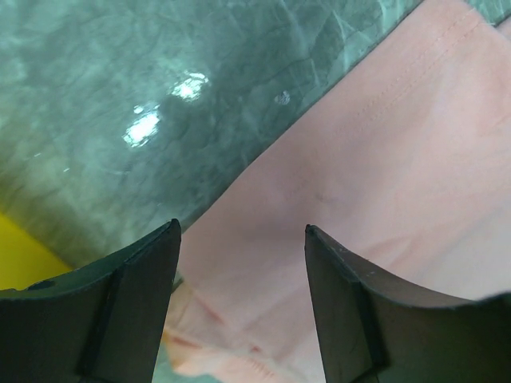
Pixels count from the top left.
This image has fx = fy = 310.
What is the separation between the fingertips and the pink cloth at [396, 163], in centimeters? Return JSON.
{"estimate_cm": 9.1}
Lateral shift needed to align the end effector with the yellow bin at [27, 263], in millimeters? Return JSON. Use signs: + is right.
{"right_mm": -104}
